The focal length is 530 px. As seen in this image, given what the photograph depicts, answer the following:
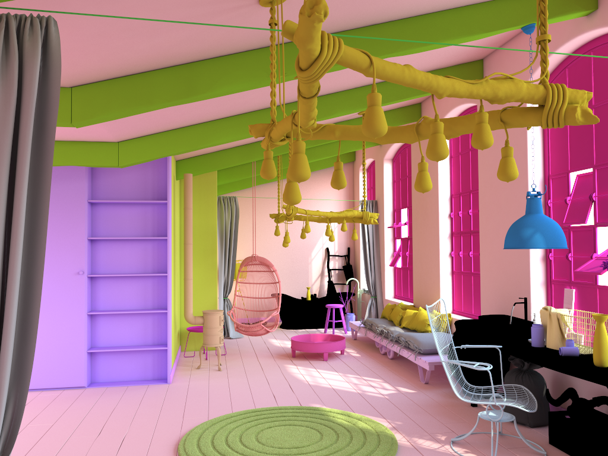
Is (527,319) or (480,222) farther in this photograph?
(480,222)

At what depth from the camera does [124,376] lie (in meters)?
6.85

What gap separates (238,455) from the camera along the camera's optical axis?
4248 millimetres

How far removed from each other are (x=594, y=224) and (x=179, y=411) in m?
4.60

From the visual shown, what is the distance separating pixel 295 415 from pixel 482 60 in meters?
4.90

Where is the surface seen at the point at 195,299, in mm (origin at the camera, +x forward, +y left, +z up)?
(8954, 1853, -1113)

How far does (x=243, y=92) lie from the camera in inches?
210

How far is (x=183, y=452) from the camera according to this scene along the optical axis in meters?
4.35

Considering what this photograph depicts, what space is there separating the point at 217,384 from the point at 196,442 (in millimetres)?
2137

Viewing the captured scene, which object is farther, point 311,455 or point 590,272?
point 590,272

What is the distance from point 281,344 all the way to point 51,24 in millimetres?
7706

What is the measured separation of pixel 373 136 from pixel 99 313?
5.54 meters

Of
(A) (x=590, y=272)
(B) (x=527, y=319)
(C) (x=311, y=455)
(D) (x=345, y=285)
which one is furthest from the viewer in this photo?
(D) (x=345, y=285)

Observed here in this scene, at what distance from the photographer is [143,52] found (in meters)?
3.68

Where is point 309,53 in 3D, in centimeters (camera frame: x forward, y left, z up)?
(191, -2, 65)

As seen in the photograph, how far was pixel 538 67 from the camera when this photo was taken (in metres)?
5.62

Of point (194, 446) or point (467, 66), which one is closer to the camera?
point (194, 446)

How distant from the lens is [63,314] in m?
6.51

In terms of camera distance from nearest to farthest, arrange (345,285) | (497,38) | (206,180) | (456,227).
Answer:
(497,38), (456,227), (206,180), (345,285)

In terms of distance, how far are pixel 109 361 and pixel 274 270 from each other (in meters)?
3.00

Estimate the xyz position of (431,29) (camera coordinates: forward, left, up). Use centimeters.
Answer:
(446, -108, 173)

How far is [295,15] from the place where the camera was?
12.3ft

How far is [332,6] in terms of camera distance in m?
3.77
